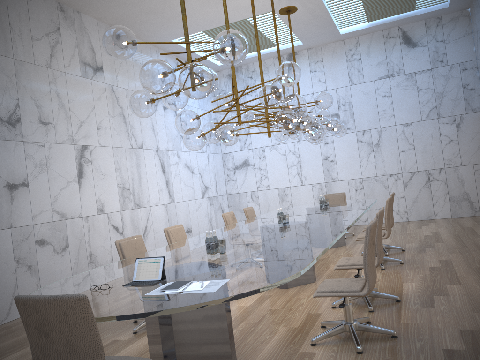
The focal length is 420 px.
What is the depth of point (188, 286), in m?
2.56
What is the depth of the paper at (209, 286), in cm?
254.1
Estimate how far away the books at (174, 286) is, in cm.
261.8
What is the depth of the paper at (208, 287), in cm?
254.1
